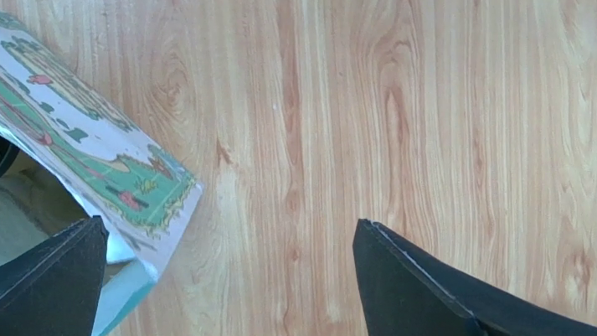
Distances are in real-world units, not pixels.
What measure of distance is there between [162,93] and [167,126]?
0.03 meters

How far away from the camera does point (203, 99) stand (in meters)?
0.45

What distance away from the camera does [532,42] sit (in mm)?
527

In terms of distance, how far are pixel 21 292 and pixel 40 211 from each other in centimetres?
33.2

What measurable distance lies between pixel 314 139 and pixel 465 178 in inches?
5.98

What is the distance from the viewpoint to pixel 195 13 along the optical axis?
1.436 feet

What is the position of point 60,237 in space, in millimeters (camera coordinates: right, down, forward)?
(-56, 16, 122)

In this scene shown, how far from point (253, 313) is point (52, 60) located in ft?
0.89

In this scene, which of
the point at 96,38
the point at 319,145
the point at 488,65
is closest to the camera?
the point at 96,38

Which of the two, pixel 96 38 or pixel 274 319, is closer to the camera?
pixel 96 38

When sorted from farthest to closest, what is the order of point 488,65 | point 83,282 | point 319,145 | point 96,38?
1. point 488,65
2. point 319,145
3. point 96,38
4. point 83,282

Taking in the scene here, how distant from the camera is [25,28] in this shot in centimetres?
39.5

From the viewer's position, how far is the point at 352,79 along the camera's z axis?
0.48 meters

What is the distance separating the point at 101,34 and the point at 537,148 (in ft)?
1.35

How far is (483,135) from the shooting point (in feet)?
1.72

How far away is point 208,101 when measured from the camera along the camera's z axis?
0.45 metres

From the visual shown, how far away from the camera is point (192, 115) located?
17.55 inches

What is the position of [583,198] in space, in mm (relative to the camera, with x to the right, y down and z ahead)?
(274, 29, 562)

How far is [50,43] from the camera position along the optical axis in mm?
407

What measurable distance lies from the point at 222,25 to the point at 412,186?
22.4 centimetres

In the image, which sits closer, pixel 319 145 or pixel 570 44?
pixel 319 145

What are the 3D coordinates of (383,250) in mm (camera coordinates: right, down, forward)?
(19, 19, 126)

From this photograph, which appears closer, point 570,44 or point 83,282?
point 83,282
